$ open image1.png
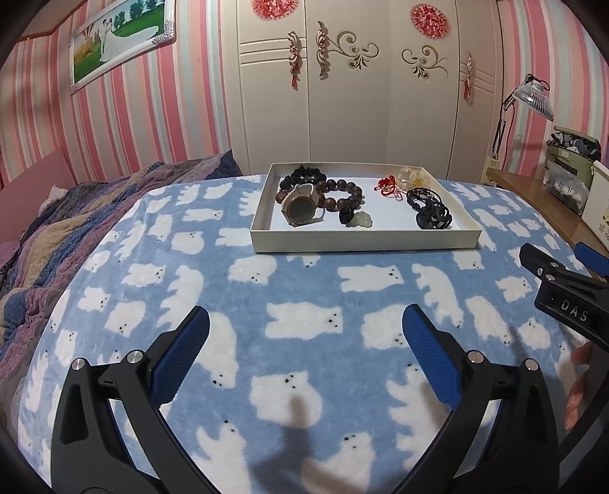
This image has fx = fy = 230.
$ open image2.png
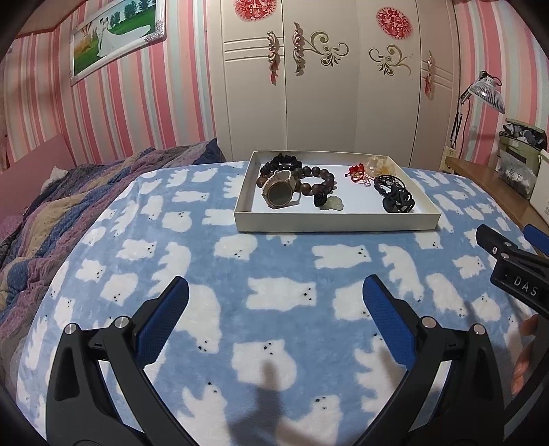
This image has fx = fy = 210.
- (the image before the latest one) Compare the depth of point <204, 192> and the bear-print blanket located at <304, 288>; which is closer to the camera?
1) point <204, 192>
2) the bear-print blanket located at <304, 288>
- 2
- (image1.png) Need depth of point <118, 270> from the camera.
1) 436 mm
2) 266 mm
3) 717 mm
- 2
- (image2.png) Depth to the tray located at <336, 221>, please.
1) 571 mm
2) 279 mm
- 2
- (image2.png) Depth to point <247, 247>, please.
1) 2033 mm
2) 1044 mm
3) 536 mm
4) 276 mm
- 4
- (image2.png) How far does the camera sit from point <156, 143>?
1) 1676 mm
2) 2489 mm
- 1
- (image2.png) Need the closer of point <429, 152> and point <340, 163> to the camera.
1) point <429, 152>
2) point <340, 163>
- 2
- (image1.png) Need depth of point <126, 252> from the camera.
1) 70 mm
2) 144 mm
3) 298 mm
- 3
